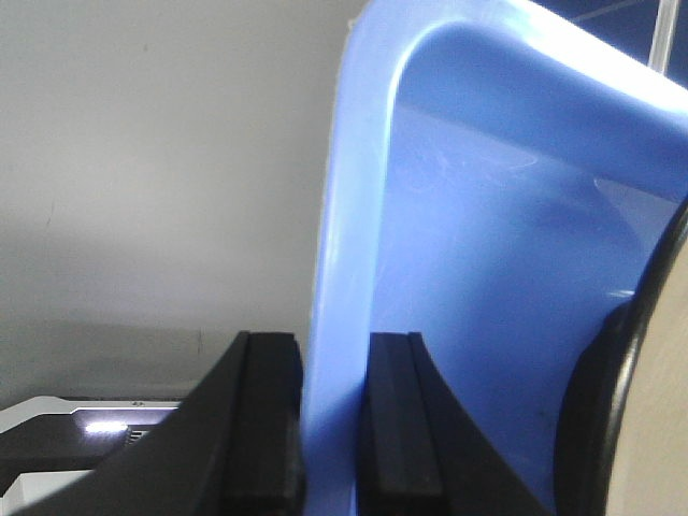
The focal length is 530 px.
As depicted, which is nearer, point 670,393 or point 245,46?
point 670,393

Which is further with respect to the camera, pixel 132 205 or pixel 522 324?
pixel 132 205

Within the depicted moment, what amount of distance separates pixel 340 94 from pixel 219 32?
1.042 m

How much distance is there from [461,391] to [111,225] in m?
0.964

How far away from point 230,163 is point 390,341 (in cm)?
104.2

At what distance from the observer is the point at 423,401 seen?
92 mm

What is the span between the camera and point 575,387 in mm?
220

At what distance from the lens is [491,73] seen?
0.495ft

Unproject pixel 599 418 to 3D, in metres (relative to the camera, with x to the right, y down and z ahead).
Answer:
(0.060, 0.041, 0.119)

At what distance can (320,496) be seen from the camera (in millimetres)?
101

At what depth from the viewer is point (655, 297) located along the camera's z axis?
4.81 inches

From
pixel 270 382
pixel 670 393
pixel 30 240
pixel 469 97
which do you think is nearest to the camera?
pixel 270 382

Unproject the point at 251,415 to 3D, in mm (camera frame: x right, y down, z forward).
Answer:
(-13, 30, 87)

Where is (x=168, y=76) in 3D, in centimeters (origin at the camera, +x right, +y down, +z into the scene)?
(-31.8, -30.9, 104.2)

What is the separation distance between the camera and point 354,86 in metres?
0.118

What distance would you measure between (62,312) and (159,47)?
0.544m

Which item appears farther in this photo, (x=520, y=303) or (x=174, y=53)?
(x=174, y=53)

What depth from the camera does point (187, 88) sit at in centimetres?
105.6

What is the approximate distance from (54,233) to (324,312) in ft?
3.413

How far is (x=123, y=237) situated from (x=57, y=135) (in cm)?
22.0

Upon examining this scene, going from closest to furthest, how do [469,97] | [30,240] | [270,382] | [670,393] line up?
[270,382] → [469,97] → [670,393] → [30,240]

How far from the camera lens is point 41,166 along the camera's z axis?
38.95 inches

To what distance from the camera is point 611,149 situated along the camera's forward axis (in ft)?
0.639
